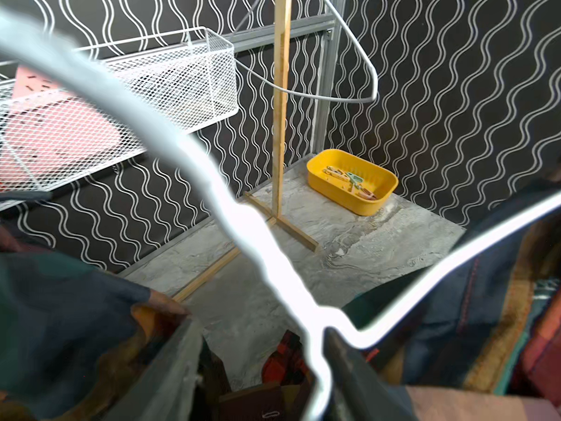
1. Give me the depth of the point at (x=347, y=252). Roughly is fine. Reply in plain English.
Depth: 597 mm.
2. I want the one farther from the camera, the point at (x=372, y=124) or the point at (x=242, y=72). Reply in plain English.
The point at (x=372, y=124).
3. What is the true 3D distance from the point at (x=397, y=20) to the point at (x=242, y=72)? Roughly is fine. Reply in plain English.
Just about 398 mm.
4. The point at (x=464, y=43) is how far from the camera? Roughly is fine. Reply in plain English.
522 mm from the camera.
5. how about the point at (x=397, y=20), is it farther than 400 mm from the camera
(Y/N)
Y
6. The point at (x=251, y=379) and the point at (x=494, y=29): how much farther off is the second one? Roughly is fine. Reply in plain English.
74 mm.
